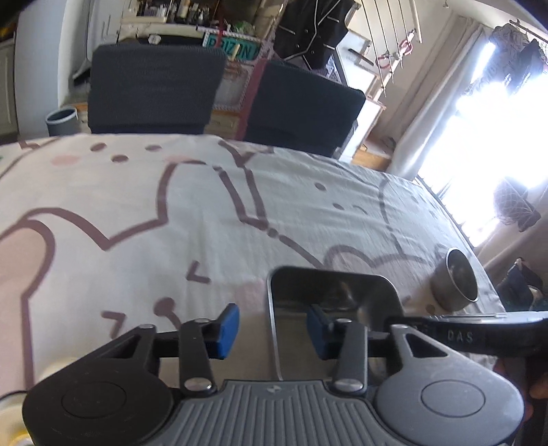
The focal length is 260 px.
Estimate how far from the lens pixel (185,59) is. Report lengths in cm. Roughly 50.9 cm.
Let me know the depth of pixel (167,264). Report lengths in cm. Roughly 21.8 cm from the viewpoint.
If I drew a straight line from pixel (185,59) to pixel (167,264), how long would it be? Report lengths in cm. Close to 61.1 cm.
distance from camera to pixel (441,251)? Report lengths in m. It's 0.414 m away.
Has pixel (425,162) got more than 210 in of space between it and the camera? No
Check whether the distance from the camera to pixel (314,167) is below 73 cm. Yes
